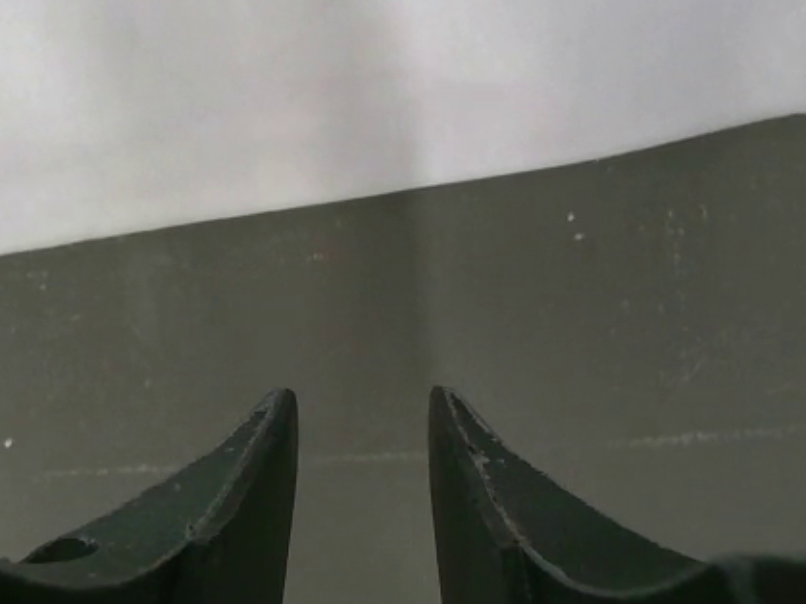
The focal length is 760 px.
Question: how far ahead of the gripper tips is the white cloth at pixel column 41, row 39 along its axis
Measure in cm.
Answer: 9.0 centimeters in the pointing direction.

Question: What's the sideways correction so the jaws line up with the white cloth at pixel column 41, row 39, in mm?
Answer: Just about 81 millimeters left.

